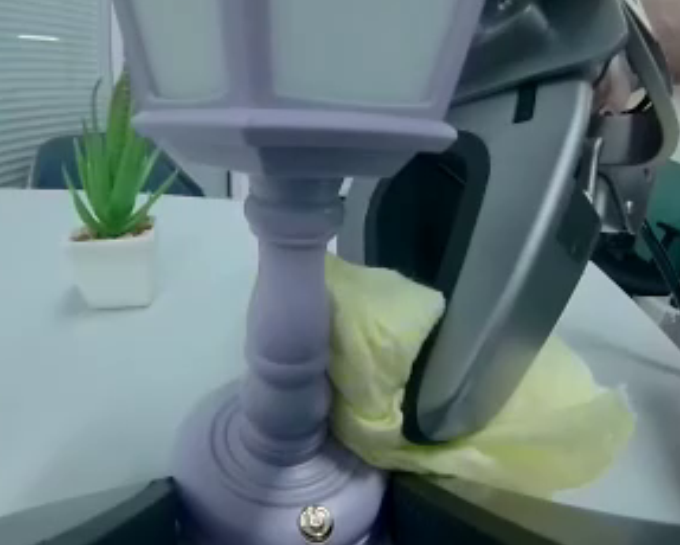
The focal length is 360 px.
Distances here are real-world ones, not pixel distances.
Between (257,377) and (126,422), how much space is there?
0.084 m

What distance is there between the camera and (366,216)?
137 mm

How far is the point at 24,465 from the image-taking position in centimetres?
8.9

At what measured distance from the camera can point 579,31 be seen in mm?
78

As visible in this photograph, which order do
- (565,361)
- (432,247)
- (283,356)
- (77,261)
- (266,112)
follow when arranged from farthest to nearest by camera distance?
(77,261) → (432,247) → (565,361) → (283,356) → (266,112)

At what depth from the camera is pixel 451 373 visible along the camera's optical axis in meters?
0.082

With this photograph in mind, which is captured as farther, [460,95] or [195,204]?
[195,204]

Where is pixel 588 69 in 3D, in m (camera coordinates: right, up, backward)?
(0.063, 0.051, -0.076)

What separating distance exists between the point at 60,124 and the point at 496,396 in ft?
3.484

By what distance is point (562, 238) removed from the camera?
8.1 cm

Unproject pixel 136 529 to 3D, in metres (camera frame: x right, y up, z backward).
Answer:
(-0.042, -0.055, -0.057)

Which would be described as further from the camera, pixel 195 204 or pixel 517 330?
pixel 195 204

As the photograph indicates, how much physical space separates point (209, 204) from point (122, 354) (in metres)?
0.282

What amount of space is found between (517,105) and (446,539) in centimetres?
10.9

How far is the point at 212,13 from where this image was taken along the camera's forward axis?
0.119 feet

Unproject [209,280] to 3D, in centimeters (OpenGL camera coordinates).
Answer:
(-8.9, -0.5, -23.3)

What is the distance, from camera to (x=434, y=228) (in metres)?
0.139

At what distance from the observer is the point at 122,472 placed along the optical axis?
0.099 m

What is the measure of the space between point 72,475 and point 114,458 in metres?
0.017

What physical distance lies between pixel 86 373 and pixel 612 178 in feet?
0.786

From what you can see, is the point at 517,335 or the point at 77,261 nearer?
the point at 517,335

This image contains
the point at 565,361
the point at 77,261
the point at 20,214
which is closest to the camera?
the point at 565,361

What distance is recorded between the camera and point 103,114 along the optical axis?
33.99 inches
